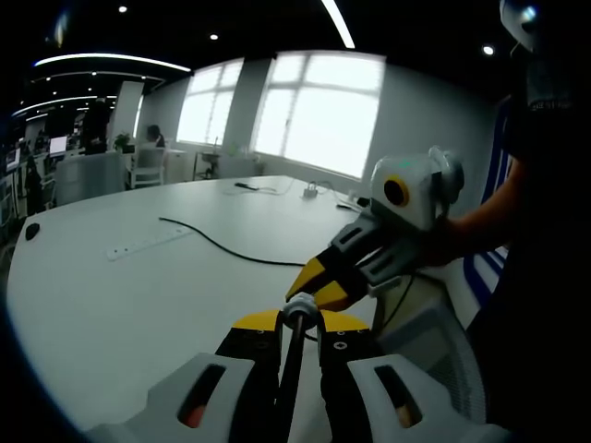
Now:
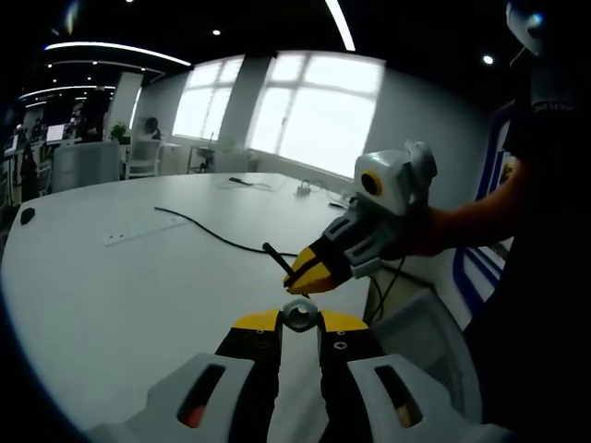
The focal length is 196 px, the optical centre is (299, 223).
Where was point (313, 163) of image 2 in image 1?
[319, 164]
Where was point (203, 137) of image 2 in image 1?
[208, 142]
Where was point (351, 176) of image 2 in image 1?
[358, 176]
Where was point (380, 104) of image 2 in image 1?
[383, 101]
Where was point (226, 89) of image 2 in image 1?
[228, 93]
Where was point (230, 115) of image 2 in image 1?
[233, 119]
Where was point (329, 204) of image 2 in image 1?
[336, 206]
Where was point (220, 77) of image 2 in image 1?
[221, 81]
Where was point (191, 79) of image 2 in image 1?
[192, 85]
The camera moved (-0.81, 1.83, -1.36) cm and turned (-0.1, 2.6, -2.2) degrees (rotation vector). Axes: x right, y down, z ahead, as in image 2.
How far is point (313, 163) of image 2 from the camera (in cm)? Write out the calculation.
Match in image 1: (319, 164)
Lens distortion: small
With the camera's turn undone = (319, 164) rotated by (0.1, -2.6, 2.2) degrees = (312, 164)
Shift in x = 312 - 313 = -1 px, too small to triangulate
Depth by eye: about 262.8 cm
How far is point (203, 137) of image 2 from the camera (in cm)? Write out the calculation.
Match in image 1: (208, 142)
Lens distortion: too large to triangulate
Depth by eye: about 339.8 cm
